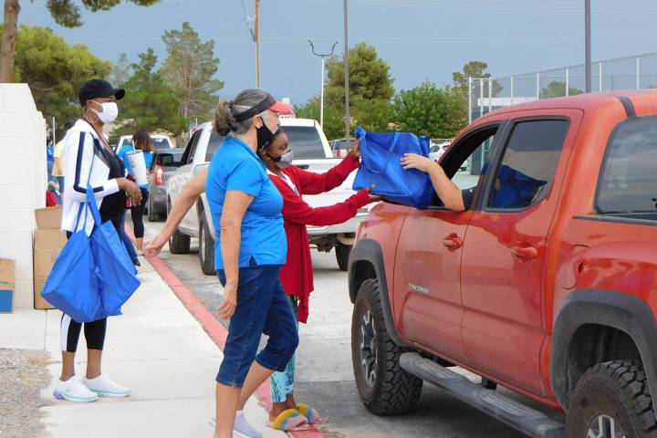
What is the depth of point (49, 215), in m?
10.438
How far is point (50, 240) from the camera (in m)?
10.258
